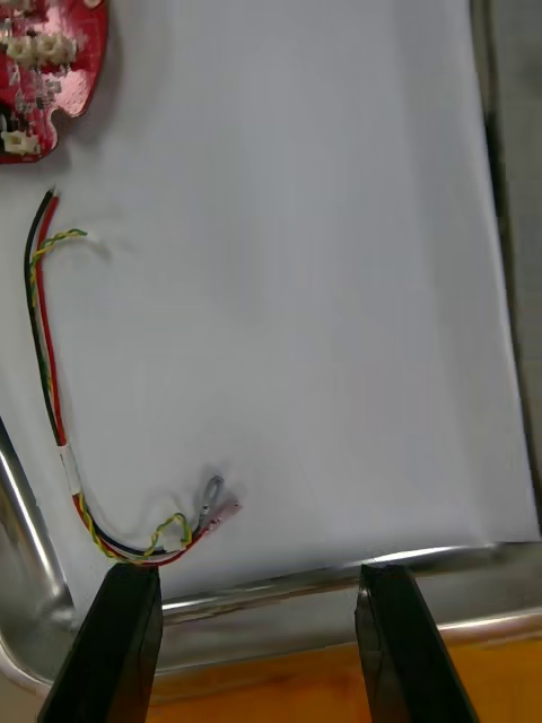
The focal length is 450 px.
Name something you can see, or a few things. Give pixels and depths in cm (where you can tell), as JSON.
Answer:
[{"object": "cable", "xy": [51, 373]}, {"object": "board", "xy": [44, 69], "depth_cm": 14.1}]

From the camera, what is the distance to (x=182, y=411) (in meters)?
0.18

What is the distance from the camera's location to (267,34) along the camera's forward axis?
150 millimetres

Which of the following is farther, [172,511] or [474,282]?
[172,511]

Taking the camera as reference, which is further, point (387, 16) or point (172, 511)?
point (172, 511)

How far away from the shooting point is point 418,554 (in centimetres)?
19.8

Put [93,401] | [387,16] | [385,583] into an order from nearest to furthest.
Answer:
[385,583] < [387,16] < [93,401]

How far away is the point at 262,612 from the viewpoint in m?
0.20

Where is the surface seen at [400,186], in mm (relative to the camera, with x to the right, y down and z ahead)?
(50, -63, 161)

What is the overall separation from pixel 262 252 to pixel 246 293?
0.054 feet

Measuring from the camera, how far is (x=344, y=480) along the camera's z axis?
0.19 meters

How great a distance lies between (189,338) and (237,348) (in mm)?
20

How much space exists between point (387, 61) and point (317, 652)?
0.737 ft

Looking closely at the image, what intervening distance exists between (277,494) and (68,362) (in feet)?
0.34

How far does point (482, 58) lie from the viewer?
14.9cm

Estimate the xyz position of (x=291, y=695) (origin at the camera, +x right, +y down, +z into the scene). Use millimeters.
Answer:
(15, 164, 217)

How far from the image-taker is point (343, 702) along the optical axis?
20.8 centimetres

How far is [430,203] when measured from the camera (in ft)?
0.53
